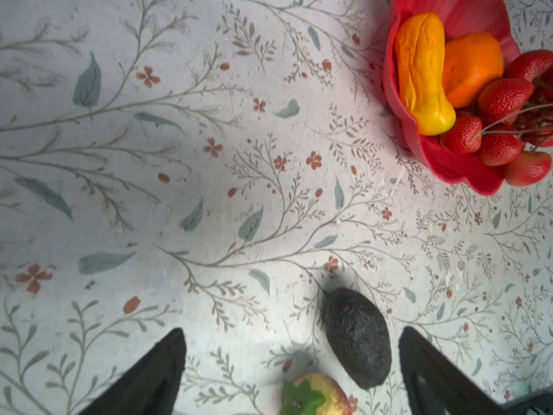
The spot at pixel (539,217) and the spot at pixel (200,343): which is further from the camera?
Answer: the spot at pixel (539,217)
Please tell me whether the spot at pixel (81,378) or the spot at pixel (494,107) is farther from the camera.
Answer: the spot at pixel (494,107)
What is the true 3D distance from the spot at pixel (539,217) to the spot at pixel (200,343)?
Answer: 57.3 centimetres
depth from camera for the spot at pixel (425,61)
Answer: 23.1 centimetres
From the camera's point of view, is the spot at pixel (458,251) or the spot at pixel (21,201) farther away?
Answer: the spot at pixel (458,251)
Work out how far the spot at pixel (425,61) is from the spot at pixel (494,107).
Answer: 8.0 centimetres
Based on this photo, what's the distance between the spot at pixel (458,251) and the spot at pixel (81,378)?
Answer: 39.8 centimetres
